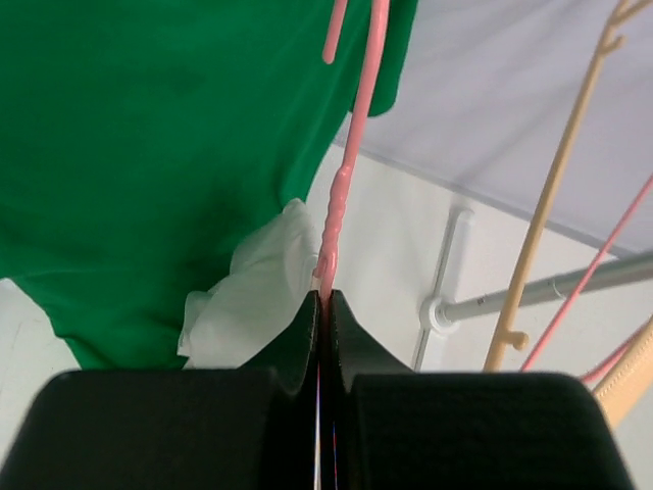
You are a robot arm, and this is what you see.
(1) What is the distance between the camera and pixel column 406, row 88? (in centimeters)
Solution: Approximately 52.0 cm.
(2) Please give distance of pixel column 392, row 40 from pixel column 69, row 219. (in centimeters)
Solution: Approximately 32.7 cm.
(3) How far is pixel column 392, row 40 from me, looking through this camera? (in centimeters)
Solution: Approximately 38.7 cm.
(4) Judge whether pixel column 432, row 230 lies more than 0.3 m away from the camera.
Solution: Yes.
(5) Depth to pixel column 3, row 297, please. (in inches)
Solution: Approximately 18.8 in.
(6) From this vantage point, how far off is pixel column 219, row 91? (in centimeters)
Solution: Approximately 28.8 cm.
